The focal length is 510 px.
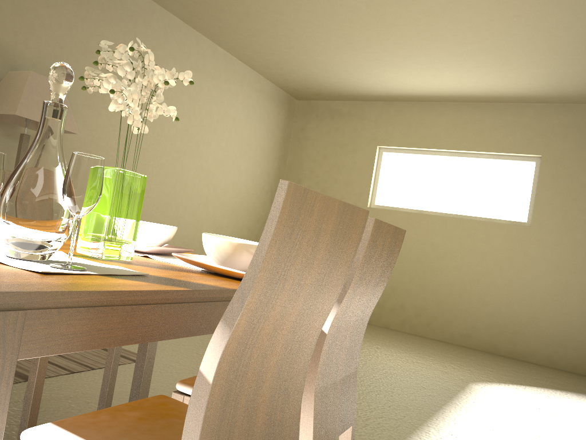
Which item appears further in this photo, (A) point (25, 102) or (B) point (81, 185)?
(A) point (25, 102)

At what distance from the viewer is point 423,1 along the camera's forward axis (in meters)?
4.10

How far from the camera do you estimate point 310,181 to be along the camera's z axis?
7330mm

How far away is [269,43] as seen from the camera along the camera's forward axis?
5.54 metres

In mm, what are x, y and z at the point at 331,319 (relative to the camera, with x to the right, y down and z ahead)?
(98, 256, 1308)

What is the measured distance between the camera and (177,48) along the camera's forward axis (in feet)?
17.4

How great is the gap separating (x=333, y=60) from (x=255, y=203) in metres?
2.22

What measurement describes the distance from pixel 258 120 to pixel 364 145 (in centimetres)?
149

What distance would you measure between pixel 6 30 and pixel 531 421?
4641 millimetres

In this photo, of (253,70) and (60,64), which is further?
(253,70)

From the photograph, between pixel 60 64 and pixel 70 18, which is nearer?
pixel 60 64

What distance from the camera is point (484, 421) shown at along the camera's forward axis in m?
3.19

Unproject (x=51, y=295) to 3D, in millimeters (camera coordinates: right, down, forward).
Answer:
(-365, 115, 767)

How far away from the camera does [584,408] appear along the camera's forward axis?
400 cm

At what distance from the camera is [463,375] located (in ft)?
14.7

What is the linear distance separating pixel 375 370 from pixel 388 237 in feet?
9.55

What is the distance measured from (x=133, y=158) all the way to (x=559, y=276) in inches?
188

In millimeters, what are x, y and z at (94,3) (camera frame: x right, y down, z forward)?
(-1718, -1867, 4385)

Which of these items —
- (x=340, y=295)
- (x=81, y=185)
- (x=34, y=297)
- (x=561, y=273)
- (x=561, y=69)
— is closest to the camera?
(x=34, y=297)

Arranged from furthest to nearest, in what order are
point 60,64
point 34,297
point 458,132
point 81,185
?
1. point 458,132
2. point 60,64
3. point 81,185
4. point 34,297

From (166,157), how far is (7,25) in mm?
1940

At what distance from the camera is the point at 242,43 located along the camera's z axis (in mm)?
5677

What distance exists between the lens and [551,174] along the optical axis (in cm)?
585
